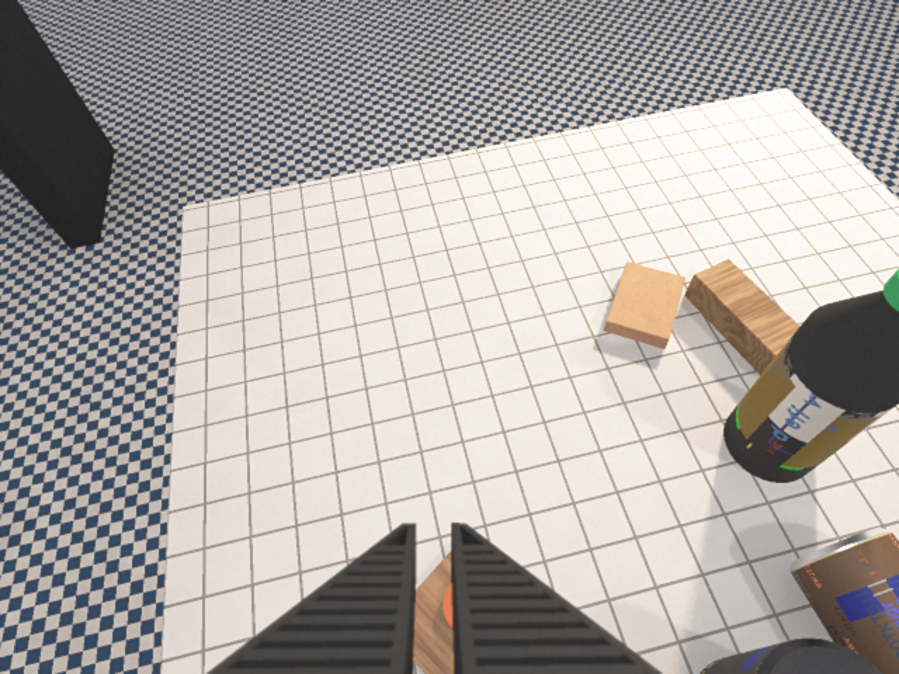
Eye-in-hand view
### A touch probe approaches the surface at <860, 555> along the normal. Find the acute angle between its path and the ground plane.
74 deg.

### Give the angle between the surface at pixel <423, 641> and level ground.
0 deg.

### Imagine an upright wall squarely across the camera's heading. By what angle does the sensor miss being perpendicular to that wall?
34 deg.

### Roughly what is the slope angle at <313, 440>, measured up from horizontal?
0 deg.

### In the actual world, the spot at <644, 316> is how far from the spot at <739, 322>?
7.7 cm.

